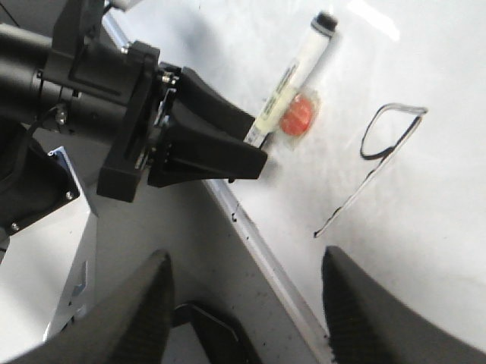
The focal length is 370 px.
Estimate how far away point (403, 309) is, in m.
0.077
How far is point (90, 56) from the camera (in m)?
0.214
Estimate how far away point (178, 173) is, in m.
0.231
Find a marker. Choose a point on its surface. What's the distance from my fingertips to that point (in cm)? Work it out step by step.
Where the fingertips would meet: pixel (248, 274), depth ≈ 11.7 cm
Marker: pixel (320, 34), depth ≈ 21.7 cm
Forward = object depth - fingertip depth = 21.7 - 11.7 = 10.0 cm
Right of the fingertips ≈ 4.2 cm
Down from the fingertips ≈ -11.3 cm
Total distance = sqrt(forward^2 + right^2 + down^2) = sqrt(10.0^2 + 4.2^2 + (-11.3)^2) = 15.7 cm
